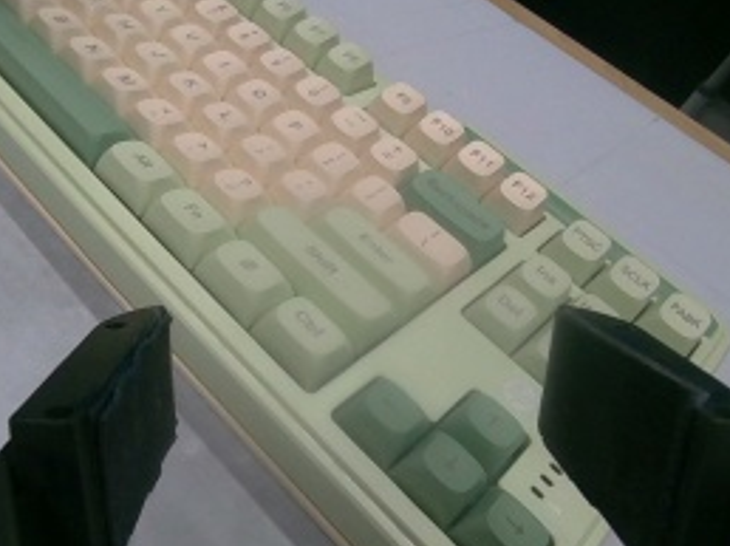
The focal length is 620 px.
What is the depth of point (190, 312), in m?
0.160
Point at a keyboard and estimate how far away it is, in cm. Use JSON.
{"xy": [275, 199], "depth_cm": 18.9}
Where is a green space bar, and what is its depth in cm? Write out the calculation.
Position in the image: (49, 86)
Opposite edges: (11, 84), (47, 48)
Apparent size = √((47 - 11)² + (84 - 48)²) = 51 px
Real size ≈ 1.7 cm
Distance from the camera = focal length × real size / apparent size = 620 × 1.7 / 51 = 20.7 cm
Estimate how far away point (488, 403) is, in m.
0.158
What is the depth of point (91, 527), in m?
0.070
